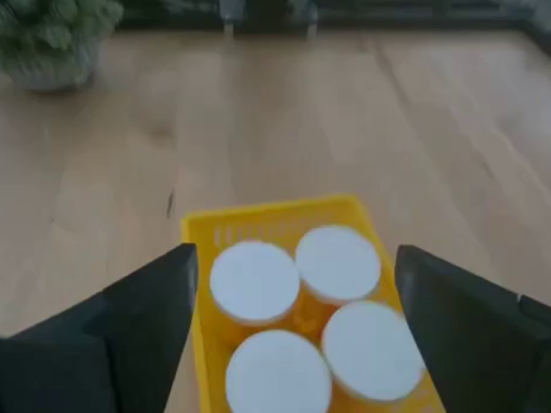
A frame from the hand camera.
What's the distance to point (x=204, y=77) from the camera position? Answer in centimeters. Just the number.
41.0
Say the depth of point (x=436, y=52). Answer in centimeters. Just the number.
49.0
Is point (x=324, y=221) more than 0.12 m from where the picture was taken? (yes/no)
yes
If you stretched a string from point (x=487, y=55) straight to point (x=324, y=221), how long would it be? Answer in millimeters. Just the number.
402
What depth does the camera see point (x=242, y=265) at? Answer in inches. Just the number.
7.7
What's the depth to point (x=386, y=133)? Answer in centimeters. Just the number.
37.9
